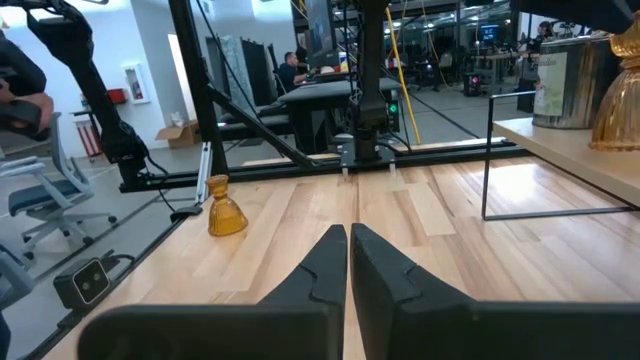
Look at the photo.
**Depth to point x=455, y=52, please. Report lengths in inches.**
about 197.5 inches

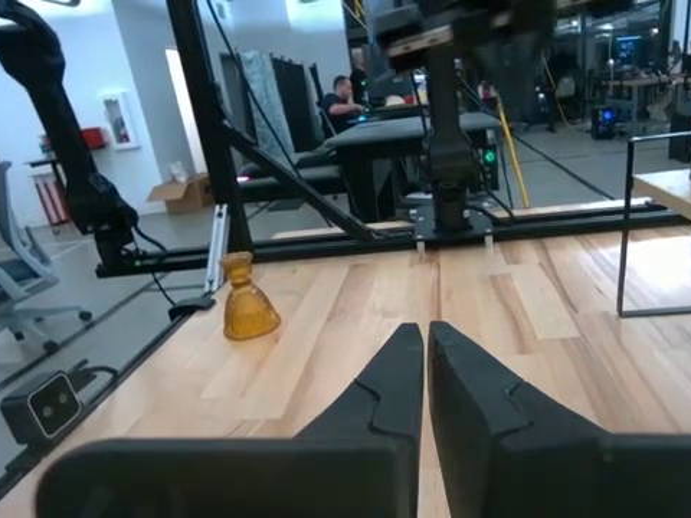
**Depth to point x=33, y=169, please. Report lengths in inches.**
about 189.2 inches

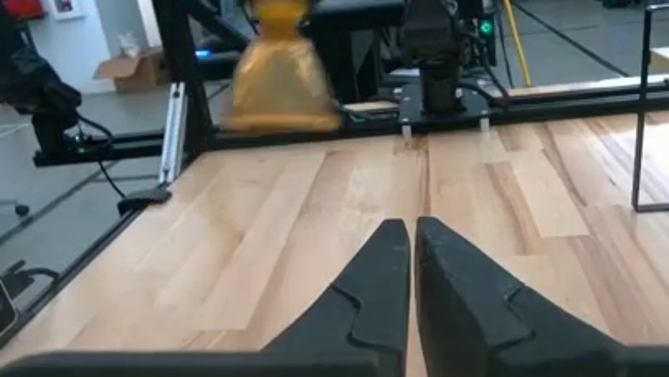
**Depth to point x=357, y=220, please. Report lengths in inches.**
about 21.2 inches

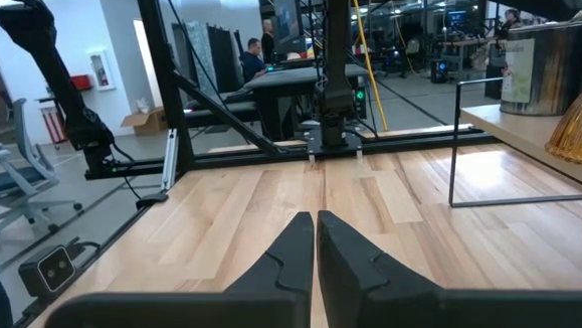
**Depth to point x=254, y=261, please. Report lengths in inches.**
about 16.4 inches

